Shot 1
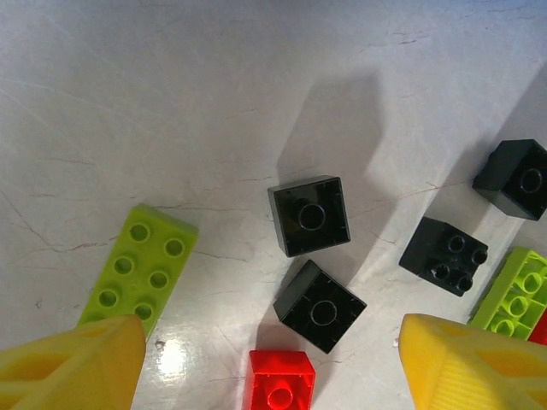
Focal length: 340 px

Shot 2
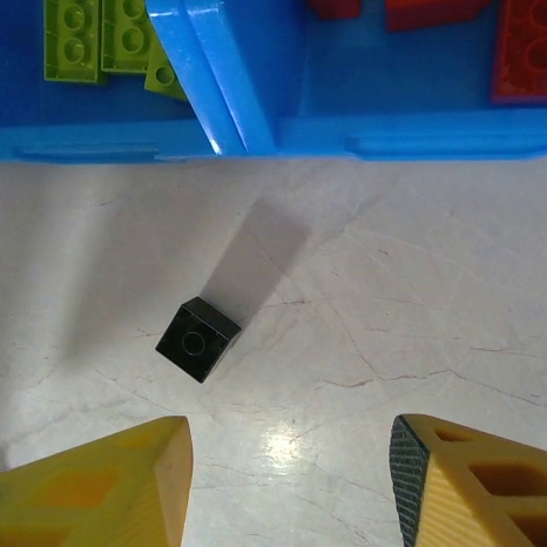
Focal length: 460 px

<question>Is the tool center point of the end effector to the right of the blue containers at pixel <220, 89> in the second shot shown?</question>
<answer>yes</answer>
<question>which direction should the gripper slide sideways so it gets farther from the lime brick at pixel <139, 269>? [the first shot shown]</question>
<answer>right</answer>
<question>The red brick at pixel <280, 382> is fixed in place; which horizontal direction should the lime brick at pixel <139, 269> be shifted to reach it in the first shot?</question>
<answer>right</answer>
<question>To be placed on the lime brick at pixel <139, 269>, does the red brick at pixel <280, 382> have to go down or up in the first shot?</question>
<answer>up</answer>
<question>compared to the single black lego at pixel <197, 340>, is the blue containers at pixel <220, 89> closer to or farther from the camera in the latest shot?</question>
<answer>closer</answer>
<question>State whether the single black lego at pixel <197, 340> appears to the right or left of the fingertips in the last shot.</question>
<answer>left</answer>
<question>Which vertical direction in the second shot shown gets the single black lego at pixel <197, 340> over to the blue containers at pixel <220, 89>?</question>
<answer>up</answer>
